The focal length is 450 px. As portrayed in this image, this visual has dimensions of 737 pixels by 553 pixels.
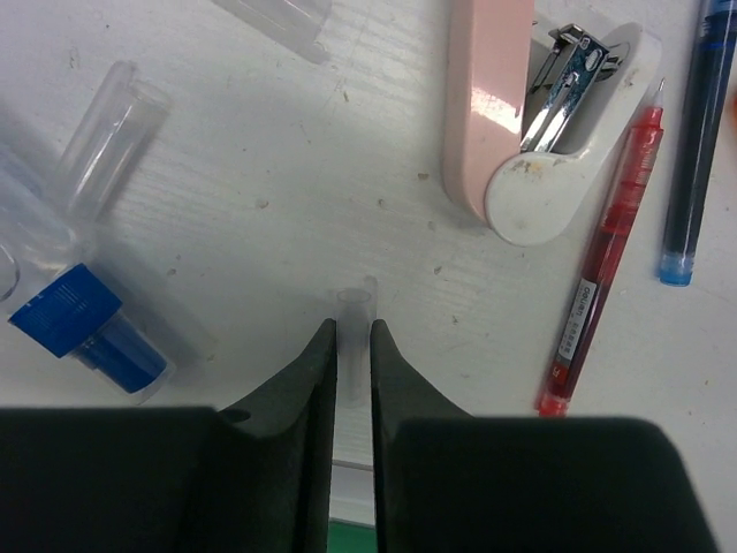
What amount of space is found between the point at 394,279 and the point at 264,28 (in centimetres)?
8.3

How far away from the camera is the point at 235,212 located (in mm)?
137

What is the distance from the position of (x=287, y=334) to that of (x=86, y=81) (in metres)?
0.093

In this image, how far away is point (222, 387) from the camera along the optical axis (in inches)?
6.14

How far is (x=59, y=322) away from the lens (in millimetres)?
117

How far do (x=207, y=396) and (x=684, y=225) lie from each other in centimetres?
17.4

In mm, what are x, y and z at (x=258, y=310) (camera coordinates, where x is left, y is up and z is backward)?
(39, -10, -149)

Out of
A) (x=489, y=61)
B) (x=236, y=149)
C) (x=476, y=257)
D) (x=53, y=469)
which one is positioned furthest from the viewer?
(x=476, y=257)

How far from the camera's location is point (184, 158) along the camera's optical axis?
5.14 inches

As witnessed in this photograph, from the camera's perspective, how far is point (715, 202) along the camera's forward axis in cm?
15.7

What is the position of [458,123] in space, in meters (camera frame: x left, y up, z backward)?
(-0.022, 0.042, -0.119)

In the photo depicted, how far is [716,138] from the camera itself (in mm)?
149

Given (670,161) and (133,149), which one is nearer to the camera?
(133,149)

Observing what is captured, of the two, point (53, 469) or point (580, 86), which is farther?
point (580, 86)

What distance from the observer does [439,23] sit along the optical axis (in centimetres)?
12.7

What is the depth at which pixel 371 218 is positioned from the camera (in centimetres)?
14.3

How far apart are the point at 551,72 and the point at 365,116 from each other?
53 mm

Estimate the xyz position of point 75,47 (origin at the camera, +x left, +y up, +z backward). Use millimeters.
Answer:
(80, 62, -118)

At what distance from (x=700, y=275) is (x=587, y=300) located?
0.049m

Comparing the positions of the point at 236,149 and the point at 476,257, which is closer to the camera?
the point at 236,149

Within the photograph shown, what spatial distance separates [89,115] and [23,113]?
17 millimetres

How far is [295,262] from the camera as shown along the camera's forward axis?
14.5 centimetres

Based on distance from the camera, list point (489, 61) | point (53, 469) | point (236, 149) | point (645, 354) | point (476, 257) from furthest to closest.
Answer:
point (645, 354) > point (476, 257) > point (236, 149) > point (489, 61) > point (53, 469)
